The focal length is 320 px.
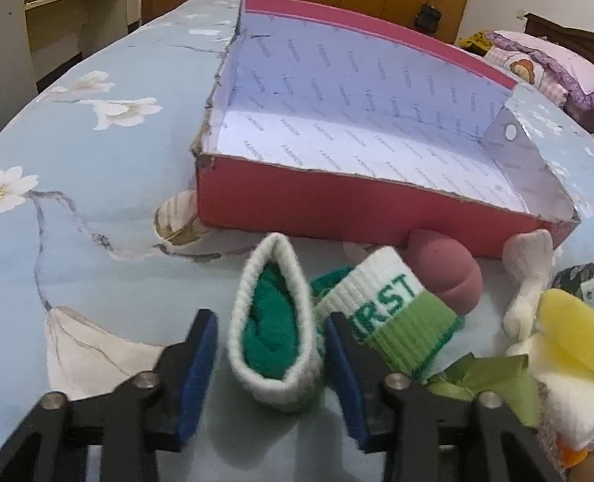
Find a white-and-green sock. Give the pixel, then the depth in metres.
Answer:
(392,303), 0.119 metres

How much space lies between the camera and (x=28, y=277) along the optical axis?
0.374 feet

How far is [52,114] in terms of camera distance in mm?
205

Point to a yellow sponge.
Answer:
[586,340]

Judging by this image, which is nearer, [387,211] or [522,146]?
[387,211]

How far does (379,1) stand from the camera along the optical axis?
2141mm

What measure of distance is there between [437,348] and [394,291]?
0.03 m

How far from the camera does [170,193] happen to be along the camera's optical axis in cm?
16.8

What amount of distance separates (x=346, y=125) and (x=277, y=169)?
147mm

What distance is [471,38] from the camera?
1755 millimetres

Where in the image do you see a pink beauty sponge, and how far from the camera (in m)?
(444, 272), 0.149 m

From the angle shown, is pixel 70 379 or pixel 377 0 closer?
pixel 70 379

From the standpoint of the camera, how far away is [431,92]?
0.860 ft

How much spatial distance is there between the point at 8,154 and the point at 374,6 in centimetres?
294.8

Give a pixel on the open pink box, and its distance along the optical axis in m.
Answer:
[334,214], 0.158 m

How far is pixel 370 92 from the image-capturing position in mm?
265

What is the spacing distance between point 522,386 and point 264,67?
0.884ft

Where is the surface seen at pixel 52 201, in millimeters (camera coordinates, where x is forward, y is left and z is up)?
(143, 138, 22)

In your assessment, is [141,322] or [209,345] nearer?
[209,345]

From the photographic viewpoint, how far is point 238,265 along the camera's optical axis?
0.509ft

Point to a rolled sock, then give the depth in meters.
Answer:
(271, 330), 0.096 meters

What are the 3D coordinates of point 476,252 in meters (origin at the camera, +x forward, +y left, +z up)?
(0.180, -0.113, -0.007)
